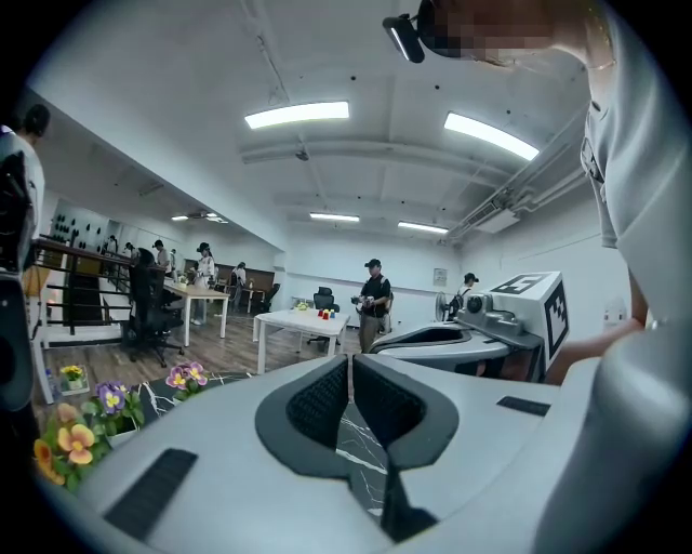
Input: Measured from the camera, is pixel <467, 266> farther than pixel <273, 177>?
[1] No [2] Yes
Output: 2
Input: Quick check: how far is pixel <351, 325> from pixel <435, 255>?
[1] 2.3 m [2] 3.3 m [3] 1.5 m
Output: 2
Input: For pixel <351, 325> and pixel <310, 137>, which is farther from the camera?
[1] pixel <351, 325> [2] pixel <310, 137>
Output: 1
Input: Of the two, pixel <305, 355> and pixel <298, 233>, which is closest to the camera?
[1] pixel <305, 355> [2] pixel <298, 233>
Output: 1
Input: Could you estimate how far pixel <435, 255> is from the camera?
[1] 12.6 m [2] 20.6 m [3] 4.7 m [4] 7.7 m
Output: 3
